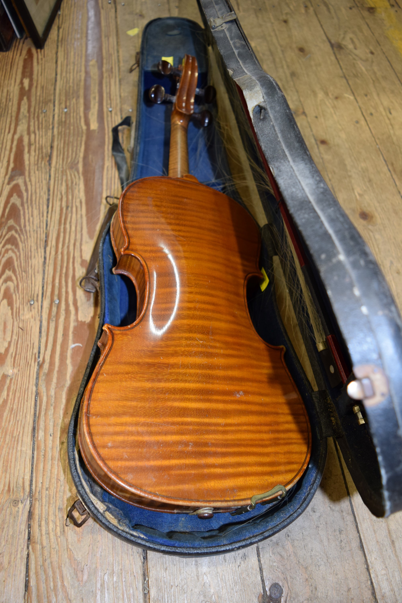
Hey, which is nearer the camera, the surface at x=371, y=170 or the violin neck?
The violin neck

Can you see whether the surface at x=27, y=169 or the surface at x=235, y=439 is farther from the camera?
The surface at x=27, y=169

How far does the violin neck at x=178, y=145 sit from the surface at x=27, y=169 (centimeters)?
24.7 cm

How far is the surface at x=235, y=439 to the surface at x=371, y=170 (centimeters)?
52.6 cm

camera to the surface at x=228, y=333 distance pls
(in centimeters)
52.3 cm

